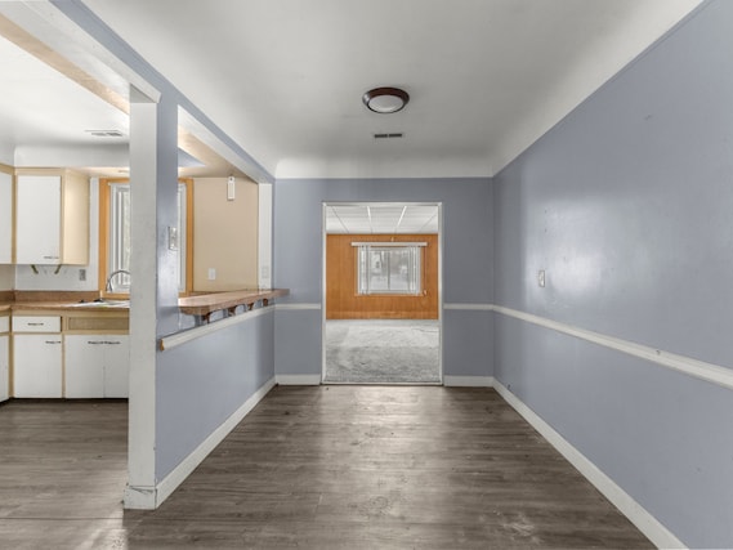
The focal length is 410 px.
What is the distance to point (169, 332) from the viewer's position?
2322 millimetres

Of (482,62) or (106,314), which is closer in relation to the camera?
(482,62)

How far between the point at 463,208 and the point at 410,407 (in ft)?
7.36

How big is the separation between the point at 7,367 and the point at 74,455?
69.2 inches

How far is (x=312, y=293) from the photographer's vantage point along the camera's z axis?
181 inches

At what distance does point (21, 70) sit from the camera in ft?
8.09

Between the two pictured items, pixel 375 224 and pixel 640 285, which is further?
pixel 375 224

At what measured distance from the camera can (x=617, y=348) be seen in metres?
2.11

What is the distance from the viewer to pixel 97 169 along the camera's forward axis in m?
4.15

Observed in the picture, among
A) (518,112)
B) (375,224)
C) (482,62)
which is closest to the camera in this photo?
(482,62)

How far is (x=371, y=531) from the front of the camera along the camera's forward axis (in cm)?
197

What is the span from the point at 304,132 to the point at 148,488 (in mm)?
2871

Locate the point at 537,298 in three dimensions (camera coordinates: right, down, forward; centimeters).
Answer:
(136, 18, 323)

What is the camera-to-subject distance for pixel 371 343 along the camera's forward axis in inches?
291

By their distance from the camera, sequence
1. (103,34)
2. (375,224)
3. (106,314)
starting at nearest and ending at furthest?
(103,34), (106,314), (375,224)

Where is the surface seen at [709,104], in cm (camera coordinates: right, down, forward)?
(129, -64, 152)

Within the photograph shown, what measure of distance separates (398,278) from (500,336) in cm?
703

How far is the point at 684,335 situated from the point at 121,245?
4.95m

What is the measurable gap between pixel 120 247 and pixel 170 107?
2775 mm

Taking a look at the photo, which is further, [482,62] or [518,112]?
[518,112]

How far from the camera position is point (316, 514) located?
211 cm

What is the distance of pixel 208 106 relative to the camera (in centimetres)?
278

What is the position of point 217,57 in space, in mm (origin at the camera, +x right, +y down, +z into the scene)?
(-843, -1230, 2308)
